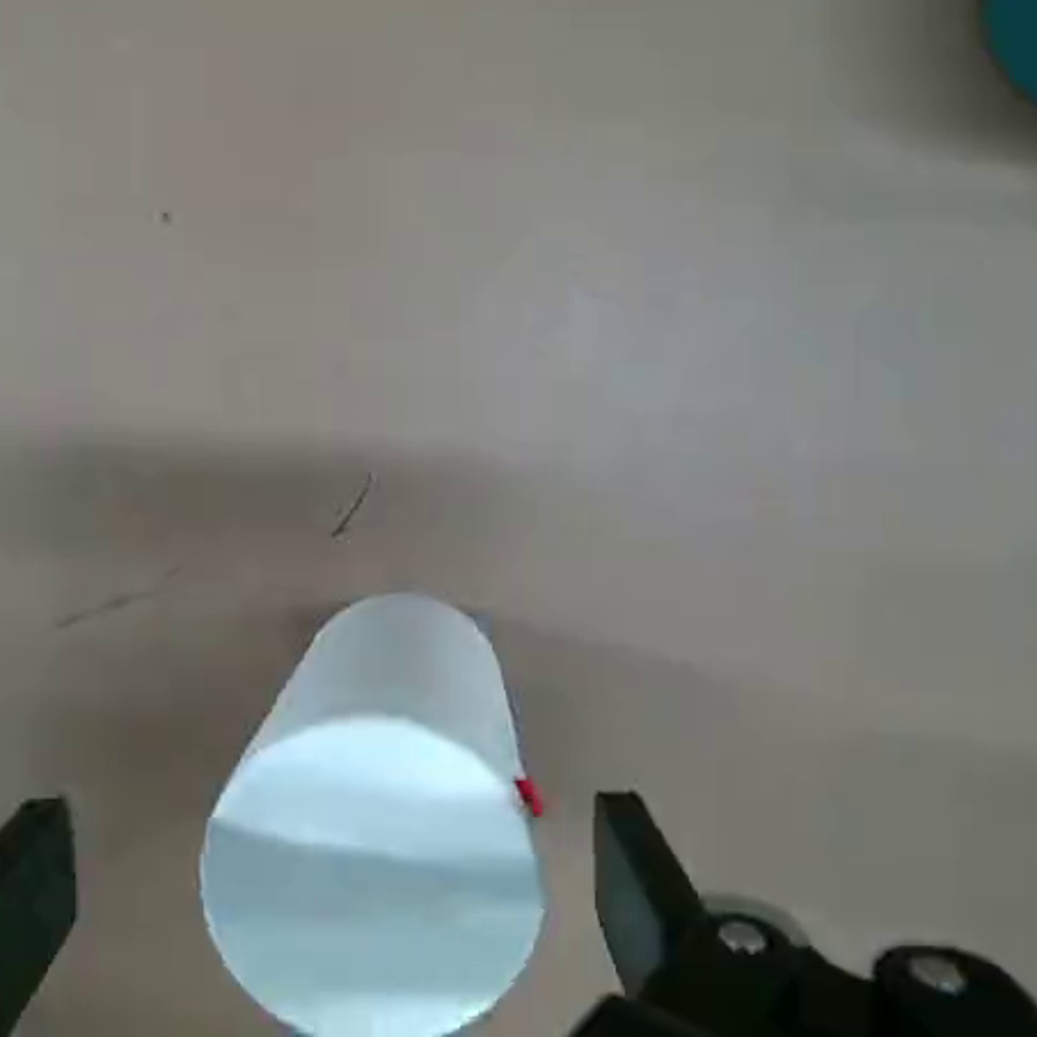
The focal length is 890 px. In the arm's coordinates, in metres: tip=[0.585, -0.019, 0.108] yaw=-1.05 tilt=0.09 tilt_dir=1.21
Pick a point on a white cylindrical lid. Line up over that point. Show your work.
White cylindrical lid: pixel (383, 852)
Spot straight below the gripper: (341, 801)
Error right in the picture ≈ 0.009 m
Error up in the picture ≈ -0.003 m
Picture right, in the arm's axes = (cos(yaw), sin(yaw)) = (cos(-1.05), sin(-1.05)) = (0.498, -0.867)
Picture up, in the arm's axes = (-sin(yaw), cos(yaw)) = (0.867, 0.498)
Move = error right · picture right + error up · picture up = 0.009 · (0.498, -0.867) + (-0.003) · (0.867, 0.498) = (0.002, -0.009) m
Goal = tip + move = (0.585, -0.019) + (0.002, -0.009) = (0.587, -0.028) m
Distance to move = √(0.002² + (-0.009)²) = 0.009 m
Lined up to begin with (within 0.02 m)? 0.009 < 0.02, so yes
